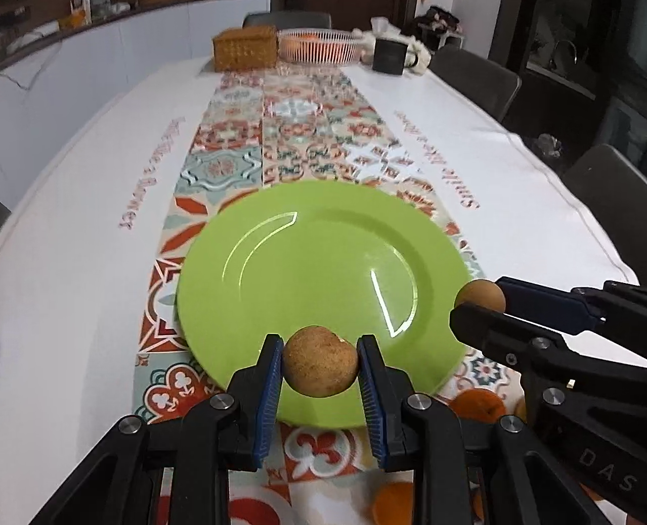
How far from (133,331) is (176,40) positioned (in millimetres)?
1854

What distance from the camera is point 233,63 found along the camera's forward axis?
638 mm

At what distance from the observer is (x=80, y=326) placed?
0.193 metres

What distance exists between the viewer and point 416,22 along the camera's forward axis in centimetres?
158.6

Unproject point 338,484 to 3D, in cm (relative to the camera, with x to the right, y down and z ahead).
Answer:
(0.9, 12.8, 14.6)

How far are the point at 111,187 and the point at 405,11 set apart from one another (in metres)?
2.263

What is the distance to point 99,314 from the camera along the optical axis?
0.669ft

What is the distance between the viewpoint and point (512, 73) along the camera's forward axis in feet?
1.769

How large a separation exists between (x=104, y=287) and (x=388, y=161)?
0.346 m

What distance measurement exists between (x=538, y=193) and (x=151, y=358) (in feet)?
1.682

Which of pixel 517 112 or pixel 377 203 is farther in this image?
pixel 517 112

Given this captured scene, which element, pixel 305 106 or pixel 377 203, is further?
pixel 305 106

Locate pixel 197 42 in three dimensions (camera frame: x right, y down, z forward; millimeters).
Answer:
(-718, -1263, 1344)

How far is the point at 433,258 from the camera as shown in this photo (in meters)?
0.245

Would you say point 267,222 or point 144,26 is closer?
point 267,222

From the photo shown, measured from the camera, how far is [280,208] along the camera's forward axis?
27.2 cm

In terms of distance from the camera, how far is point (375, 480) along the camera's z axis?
0.485 ft

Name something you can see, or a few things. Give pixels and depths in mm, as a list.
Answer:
- green plate [324, 276]: 239 mm
- black mug [389, 54]: 656 mm
- pink basket [318, 46]: 674 mm
- wicker box [245, 48]: 614 mm
- brown round fruit [319, 360]: 103 mm
